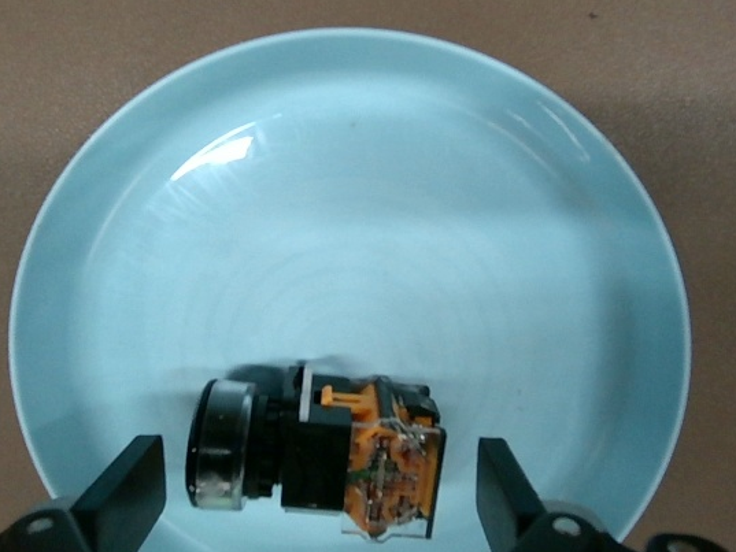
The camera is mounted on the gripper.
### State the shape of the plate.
The plate is round.

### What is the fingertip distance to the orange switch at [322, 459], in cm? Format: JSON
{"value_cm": 2.9}

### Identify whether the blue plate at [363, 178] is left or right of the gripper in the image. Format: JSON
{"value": "right"}

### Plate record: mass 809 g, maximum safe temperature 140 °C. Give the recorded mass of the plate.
The plate's recorded mass is 809 g.

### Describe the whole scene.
A light blue plate sits on a brown surface, with a black and orange electrical component lying on it near the bottom of the view. Two dark gripper fingers reach in from the lower left and lower right, on either side of the component.

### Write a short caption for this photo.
Gripper poised around an electrical part

